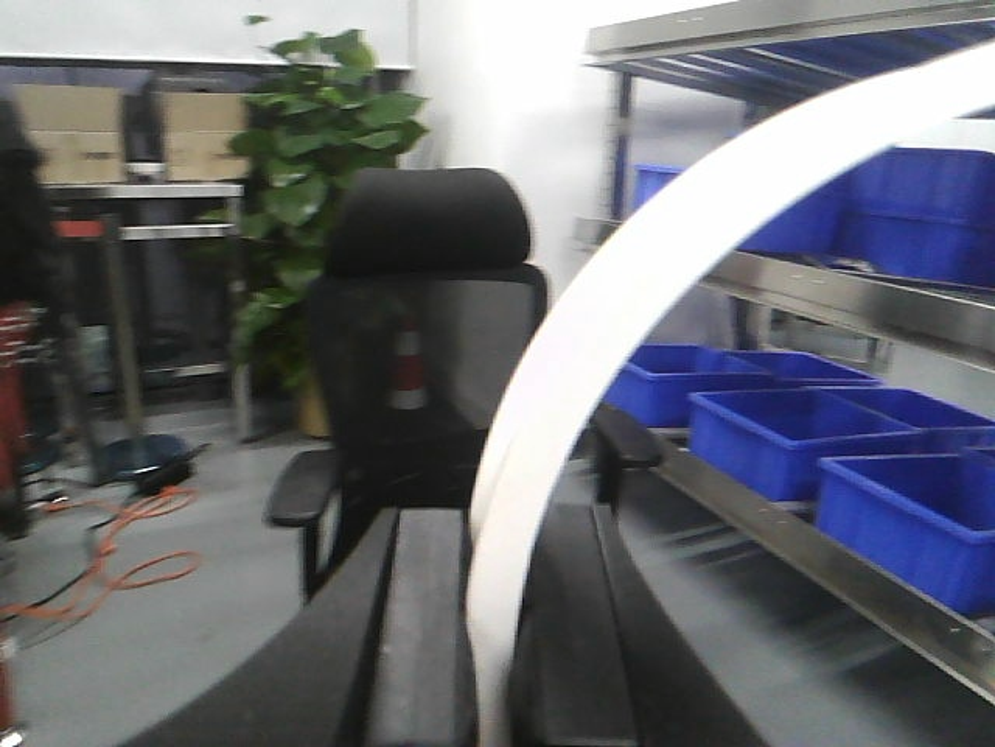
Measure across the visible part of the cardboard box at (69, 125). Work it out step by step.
True span ~ 28.6 cm
Endpoints: (69, 86), (69, 182)
Apparent span = 182 - 86 = 96 px
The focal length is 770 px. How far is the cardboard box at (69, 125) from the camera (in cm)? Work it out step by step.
Distance from the camera = focal length * true span / apparent span = 770 * 28.6 / 96 = 229.4 cm
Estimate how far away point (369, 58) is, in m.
2.707
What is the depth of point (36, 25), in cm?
255.0
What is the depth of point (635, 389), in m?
2.189
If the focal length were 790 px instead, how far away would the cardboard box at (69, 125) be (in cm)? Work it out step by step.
Distance from the camera = focal length * true span / apparent span = 790 * 28.6 / 96 = 235.4 cm
